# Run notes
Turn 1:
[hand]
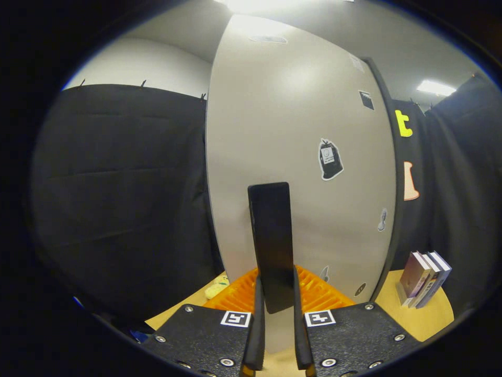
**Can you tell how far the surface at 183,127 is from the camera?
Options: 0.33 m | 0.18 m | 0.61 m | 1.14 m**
1.14 m

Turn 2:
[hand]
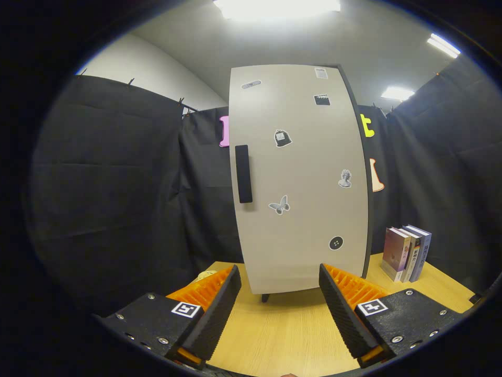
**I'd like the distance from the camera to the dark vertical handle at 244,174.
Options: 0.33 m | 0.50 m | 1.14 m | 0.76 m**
0.33 m

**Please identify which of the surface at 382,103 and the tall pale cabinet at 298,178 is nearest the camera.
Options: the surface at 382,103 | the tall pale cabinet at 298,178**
the tall pale cabinet at 298,178

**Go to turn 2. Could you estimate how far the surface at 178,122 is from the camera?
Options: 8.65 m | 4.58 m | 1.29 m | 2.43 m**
1.29 m

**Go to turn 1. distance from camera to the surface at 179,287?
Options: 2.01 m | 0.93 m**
0.93 m

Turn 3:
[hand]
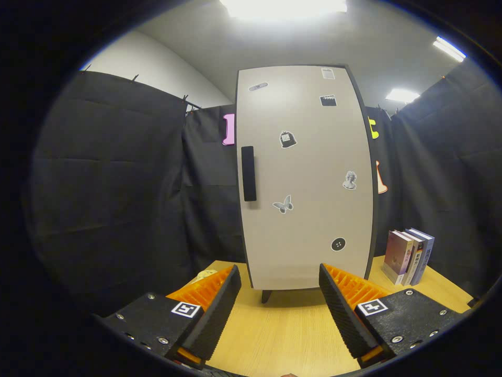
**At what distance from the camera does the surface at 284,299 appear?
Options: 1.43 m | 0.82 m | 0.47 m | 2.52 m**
0.47 m

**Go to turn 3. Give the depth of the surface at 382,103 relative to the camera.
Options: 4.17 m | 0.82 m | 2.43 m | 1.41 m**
2.43 m

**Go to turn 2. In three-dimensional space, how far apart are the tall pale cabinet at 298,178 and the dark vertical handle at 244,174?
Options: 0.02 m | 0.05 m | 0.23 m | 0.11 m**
0.11 m

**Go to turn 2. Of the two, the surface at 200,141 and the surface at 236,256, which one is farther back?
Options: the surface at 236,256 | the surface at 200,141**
the surface at 200,141

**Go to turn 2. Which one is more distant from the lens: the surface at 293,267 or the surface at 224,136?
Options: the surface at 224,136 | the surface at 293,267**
the surface at 224,136

